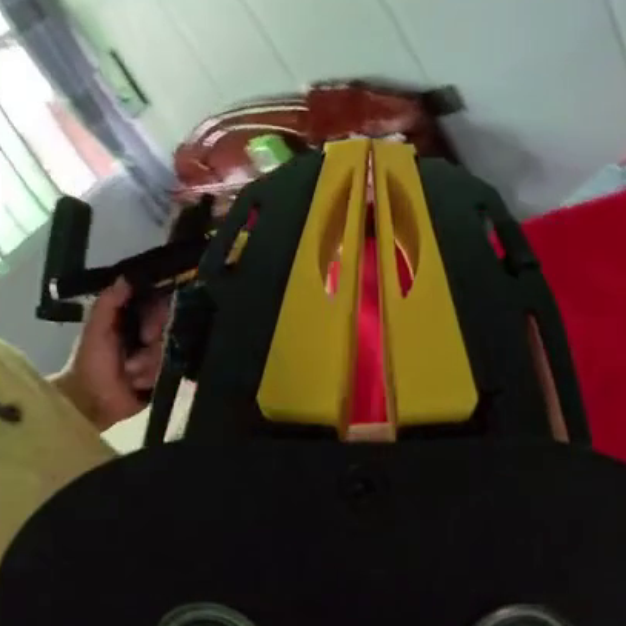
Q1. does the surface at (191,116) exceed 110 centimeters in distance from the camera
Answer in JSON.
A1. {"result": true}

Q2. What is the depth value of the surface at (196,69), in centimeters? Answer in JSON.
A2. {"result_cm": 162.4}

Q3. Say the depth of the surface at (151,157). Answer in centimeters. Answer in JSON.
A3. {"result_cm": 263.2}

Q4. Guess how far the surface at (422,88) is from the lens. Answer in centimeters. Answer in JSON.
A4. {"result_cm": 103.8}

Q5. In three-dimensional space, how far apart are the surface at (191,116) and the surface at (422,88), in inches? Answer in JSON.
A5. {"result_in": 54.5}

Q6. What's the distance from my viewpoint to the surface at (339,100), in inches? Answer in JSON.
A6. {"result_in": 49.1}

